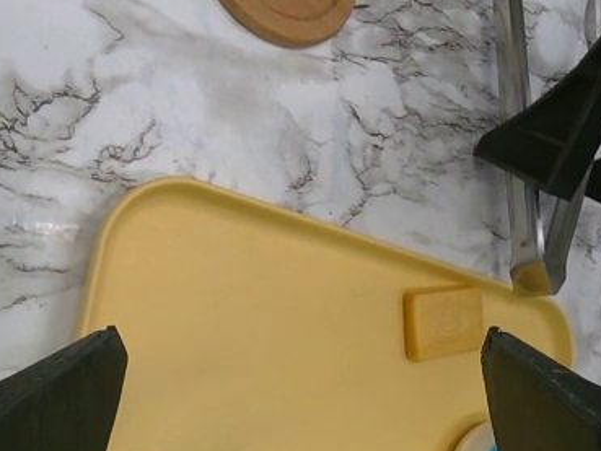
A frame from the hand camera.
So how far away from us is pixel (170, 20) in this picture? Use a full sentence.
=> The distance between the lens and pixel (170, 20) is 27.4 cm.
Check which of pixel (354, 186) and pixel (155, 354) is farther from the camera. Use a full sentence.
=> Of the two, pixel (354, 186) and pixel (155, 354), the farther is pixel (354, 186).
i need the depth for pixel (434, 227)
Use a full sentence.
=> The range from the camera to pixel (434, 227) is 35.4 cm.
How far from the camera would you say pixel (572, 251) is? Use a full sentence.
=> Looking through the camera, pixel (572, 251) is about 43.4 cm away.
What's the z-distance of pixel (298, 30) from the camera? Use a full sentence.
=> Measured from the camera, pixel (298, 30) is 30.5 cm away.
